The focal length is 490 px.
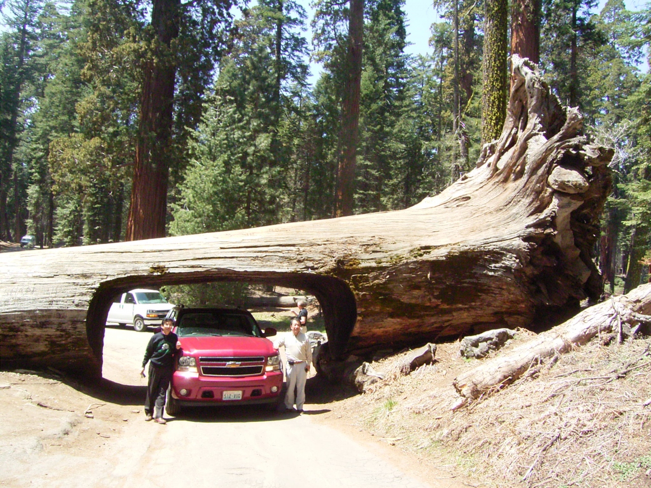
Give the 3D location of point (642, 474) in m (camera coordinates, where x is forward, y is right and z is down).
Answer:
(4.18, 2.70, 1.96)

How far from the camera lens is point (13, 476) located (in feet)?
15.5

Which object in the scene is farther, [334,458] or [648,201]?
[648,201]

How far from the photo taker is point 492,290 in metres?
9.22

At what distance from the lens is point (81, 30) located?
31.9 meters

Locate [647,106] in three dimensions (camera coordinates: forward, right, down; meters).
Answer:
(19.38, 12.71, -5.43)

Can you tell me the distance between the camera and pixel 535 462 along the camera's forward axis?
15.8ft

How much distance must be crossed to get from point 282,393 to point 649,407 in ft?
23.6

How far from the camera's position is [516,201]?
940cm

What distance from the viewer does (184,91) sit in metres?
19.8

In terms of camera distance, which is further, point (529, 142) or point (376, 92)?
point (376, 92)

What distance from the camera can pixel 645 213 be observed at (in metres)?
17.6

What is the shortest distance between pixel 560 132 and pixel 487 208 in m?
1.86

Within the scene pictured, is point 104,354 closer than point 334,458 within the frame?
No

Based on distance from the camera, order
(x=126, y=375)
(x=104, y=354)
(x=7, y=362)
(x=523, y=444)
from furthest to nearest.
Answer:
(x=104, y=354) > (x=126, y=375) > (x=7, y=362) > (x=523, y=444)

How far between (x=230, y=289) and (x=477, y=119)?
1454 cm

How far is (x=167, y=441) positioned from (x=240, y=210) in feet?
52.2

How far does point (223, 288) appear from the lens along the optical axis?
20.4 meters

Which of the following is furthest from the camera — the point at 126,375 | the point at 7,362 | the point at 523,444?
the point at 126,375

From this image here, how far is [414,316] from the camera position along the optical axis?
367 inches

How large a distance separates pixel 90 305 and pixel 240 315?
275 centimetres

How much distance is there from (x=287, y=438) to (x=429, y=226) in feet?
16.0

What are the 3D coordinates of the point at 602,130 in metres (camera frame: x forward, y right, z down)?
(24.25, 13.67, -5.61)
